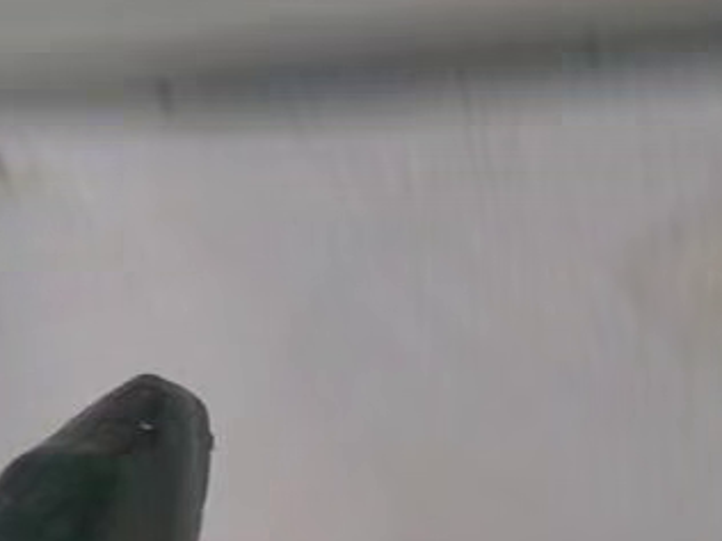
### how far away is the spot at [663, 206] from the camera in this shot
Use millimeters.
Approx. 141 mm

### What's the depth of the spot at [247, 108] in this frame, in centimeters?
Approx. 17.1 cm

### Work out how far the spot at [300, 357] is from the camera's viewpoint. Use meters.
Approx. 0.191 m

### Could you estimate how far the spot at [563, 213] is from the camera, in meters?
Approx. 0.150 m

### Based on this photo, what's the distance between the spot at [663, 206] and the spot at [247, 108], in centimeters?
Approx. 7.5 cm

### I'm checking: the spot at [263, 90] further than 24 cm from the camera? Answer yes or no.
No

